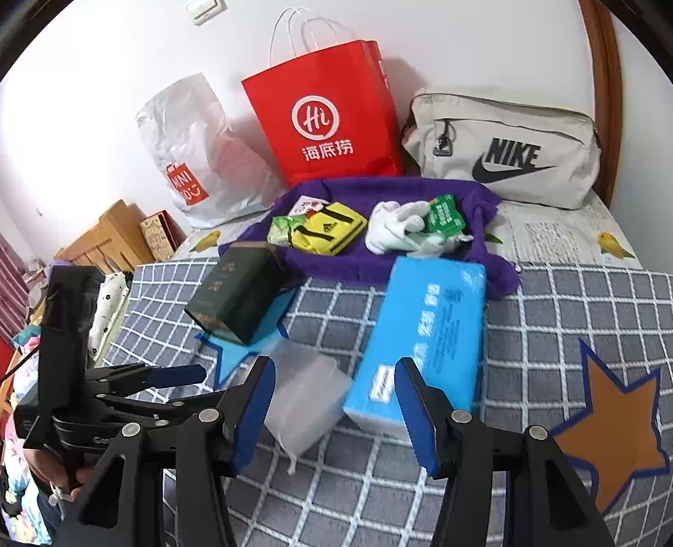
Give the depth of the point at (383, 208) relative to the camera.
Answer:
38.8 cm
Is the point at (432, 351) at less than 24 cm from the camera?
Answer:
yes
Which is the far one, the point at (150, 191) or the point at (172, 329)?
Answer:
the point at (150, 191)
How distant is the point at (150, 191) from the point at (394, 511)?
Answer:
104.5 cm
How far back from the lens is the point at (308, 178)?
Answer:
51.8 cm
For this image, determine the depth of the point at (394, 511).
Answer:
14.6 cm
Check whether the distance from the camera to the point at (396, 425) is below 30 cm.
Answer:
yes
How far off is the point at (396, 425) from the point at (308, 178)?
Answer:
47.0 cm
